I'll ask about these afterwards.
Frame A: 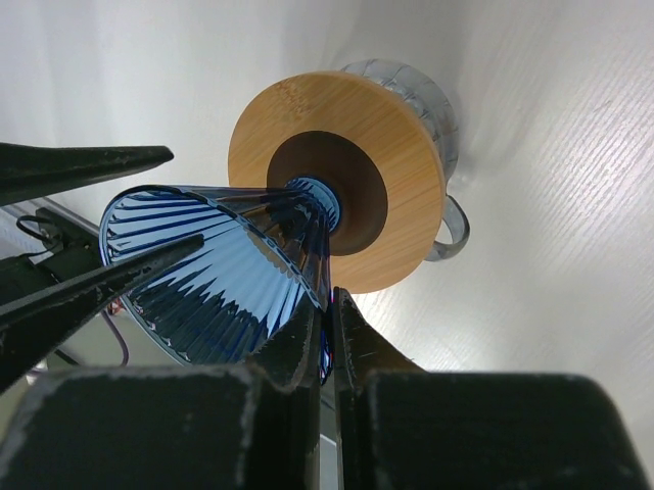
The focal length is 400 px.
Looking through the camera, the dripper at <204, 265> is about 17.7 cm away.
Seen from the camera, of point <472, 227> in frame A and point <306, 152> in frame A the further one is point <472, 227> in frame A.
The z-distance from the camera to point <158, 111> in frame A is 36.7 cm.
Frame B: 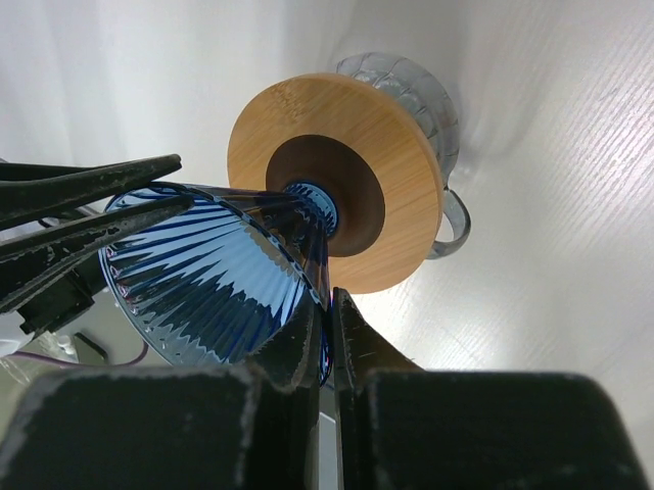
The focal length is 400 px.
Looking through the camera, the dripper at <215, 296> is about 19.4 cm away.
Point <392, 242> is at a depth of 20.1 cm.
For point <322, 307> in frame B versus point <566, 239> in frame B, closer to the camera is point <322, 307> in frame B.
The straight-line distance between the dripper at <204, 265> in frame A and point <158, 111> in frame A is 25.5 cm.
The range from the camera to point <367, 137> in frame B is 17.8 cm.
